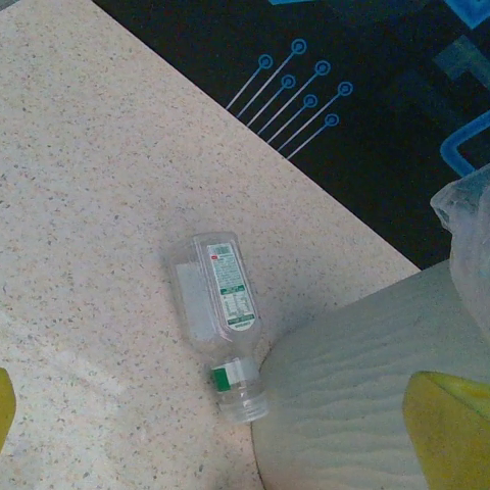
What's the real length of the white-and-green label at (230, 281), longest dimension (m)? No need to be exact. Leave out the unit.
0.08
